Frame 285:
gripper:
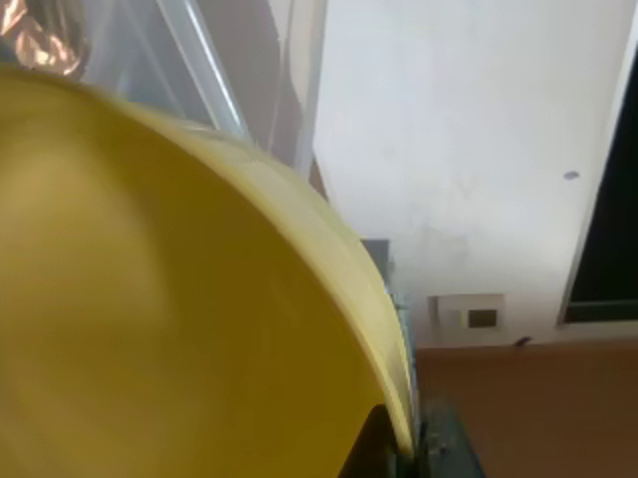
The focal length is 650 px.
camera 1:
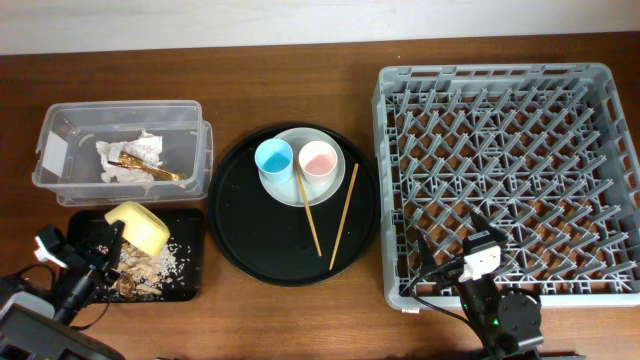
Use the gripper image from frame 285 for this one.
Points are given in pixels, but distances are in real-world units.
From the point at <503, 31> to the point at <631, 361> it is 88.1cm.
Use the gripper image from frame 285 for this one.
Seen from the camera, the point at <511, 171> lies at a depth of 84.0cm.
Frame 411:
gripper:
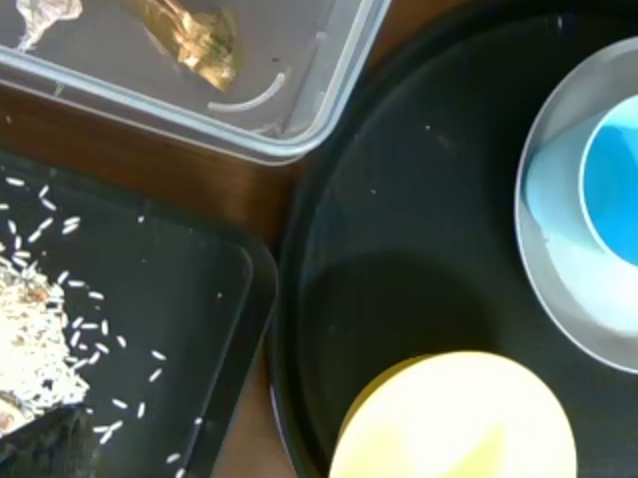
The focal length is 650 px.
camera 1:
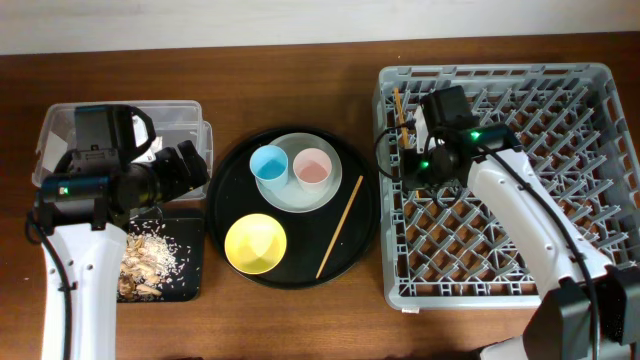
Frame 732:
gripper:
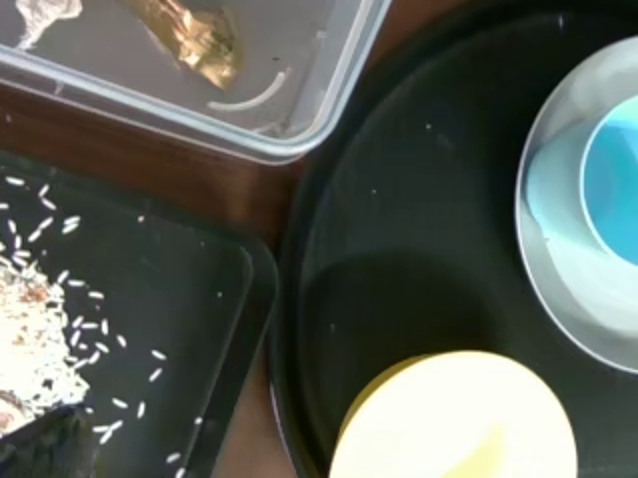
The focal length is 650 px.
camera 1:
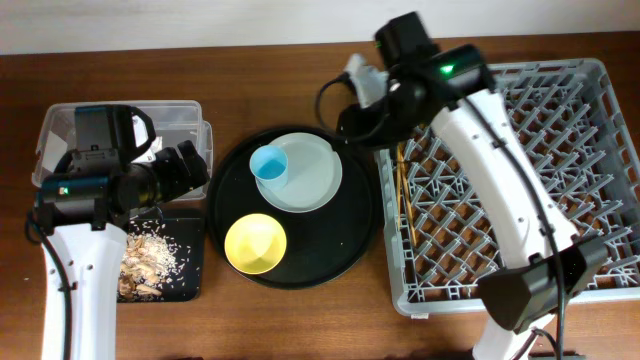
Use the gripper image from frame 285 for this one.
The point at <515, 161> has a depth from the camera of 81.9cm.
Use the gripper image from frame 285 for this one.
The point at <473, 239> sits 98.2cm from the camera.
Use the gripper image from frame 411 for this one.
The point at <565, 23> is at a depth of 33.9cm.
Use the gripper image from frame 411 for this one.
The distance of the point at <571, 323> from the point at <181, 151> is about 22.0cm.
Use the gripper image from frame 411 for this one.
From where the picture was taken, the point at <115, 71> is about 31.0cm away.
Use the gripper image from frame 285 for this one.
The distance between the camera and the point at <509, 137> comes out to 78.2cm.
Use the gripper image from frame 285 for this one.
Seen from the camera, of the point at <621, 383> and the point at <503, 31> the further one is the point at <621, 383>.
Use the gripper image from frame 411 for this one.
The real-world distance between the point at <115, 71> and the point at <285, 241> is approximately 11.0cm.
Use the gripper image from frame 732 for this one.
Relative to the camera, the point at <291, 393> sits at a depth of 32.5cm.
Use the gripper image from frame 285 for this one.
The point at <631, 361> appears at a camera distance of 125.0cm.
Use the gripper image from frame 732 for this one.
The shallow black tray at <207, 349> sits 32.7cm from the camera.
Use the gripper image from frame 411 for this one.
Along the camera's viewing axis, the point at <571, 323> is 33.8cm out.
